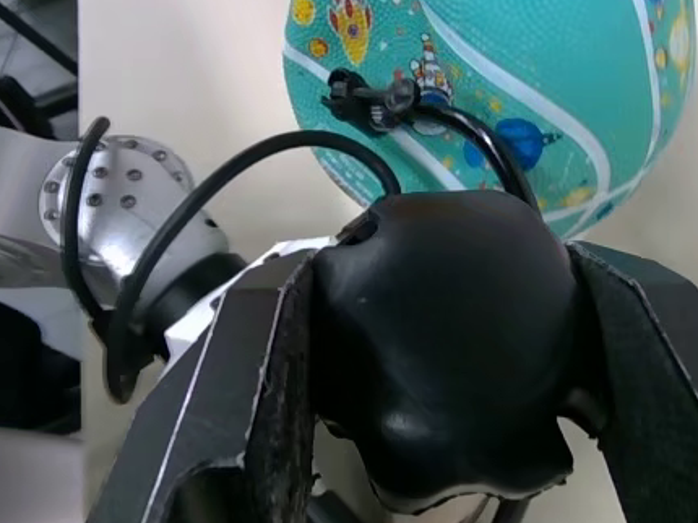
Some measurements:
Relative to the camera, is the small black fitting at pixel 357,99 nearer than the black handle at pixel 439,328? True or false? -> False
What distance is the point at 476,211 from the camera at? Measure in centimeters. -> 9.0 centimeters
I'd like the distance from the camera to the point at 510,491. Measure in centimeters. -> 7.8 centimeters
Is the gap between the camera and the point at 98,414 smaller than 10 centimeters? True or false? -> False
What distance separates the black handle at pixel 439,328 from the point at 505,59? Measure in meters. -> 0.146 meters
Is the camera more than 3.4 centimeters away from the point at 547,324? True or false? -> True
